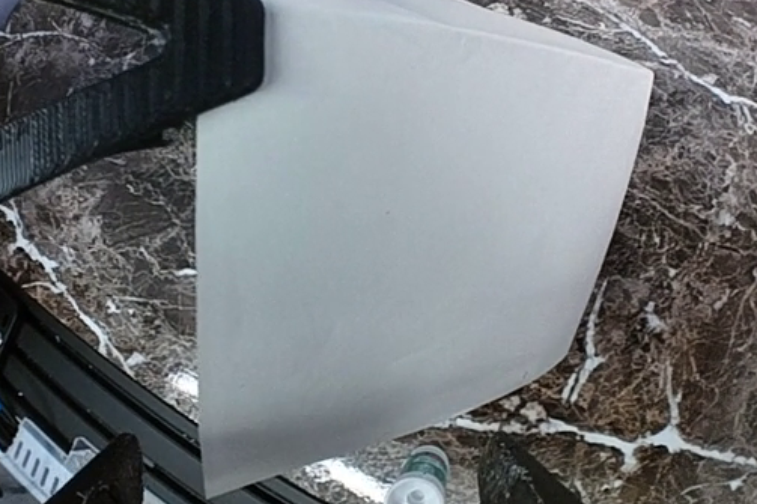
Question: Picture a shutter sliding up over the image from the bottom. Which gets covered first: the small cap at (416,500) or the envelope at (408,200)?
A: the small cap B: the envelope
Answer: A: the small cap

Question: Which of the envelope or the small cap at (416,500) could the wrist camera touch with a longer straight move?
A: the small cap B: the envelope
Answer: A: the small cap

